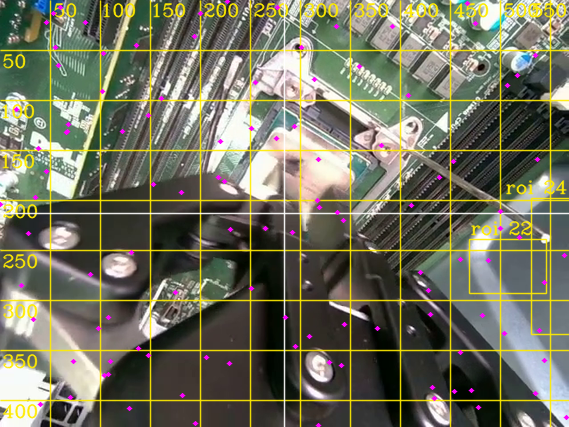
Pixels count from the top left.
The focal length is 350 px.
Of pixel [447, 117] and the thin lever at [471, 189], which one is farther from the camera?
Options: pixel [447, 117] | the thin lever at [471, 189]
pixel [447, 117]
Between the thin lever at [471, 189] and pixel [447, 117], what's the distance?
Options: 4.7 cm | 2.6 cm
4.7 cm
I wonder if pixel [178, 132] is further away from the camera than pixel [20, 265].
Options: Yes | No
Yes
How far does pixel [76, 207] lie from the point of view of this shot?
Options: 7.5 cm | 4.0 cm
7.5 cm
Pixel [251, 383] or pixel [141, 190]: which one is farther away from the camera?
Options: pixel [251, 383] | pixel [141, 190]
pixel [141, 190]
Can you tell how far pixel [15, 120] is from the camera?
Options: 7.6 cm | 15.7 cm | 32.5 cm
15.7 cm
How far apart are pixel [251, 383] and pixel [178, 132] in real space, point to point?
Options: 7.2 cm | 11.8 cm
11.8 cm
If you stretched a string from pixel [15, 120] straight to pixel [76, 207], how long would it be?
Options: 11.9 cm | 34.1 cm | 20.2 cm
11.9 cm
